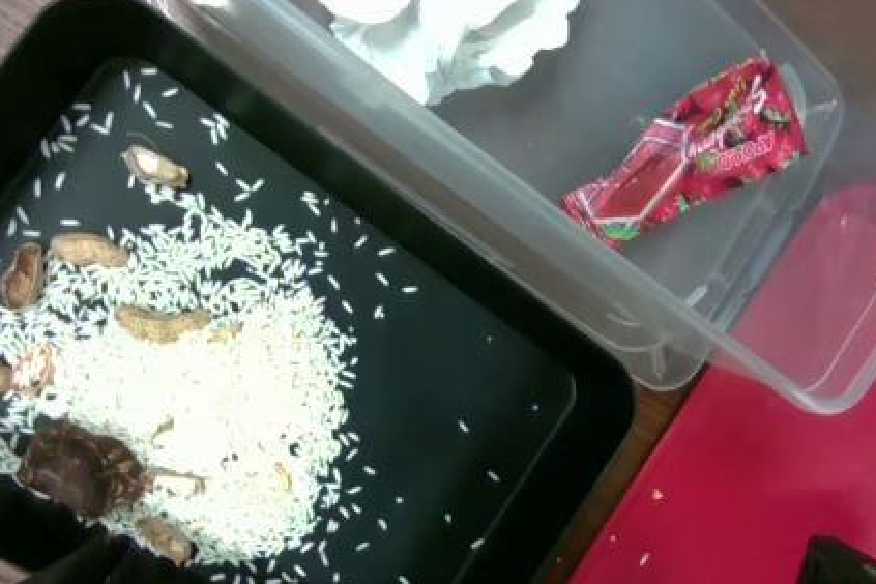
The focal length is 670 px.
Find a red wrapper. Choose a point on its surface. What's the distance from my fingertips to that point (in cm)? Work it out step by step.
Where the fingertips would meet: pixel (468, 571), depth ≈ 9.5 cm
Red wrapper: pixel (725, 137), depth ≈ 31.9 cm
Ahead = object depth − fingertip depth = 31.9 − 9.5 = 22.4 cm
Right of the fingertips ≈ 12.1 cm
Down from the fingertips ≈ -12.7 cm
Straight-line distance = √(ahead² + right² + down²) = √(22.4² + 12.1² + (-12.7)²) = 28.5 cm
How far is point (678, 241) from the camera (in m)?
0.332
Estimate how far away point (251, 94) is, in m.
0.250
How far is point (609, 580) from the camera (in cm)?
34.1
